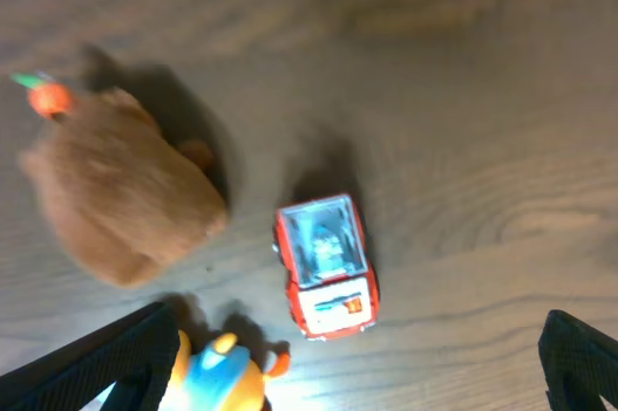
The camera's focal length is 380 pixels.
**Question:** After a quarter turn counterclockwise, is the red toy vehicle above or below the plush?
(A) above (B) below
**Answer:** A

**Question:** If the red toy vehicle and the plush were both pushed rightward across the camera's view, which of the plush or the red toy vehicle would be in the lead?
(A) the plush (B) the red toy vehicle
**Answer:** B

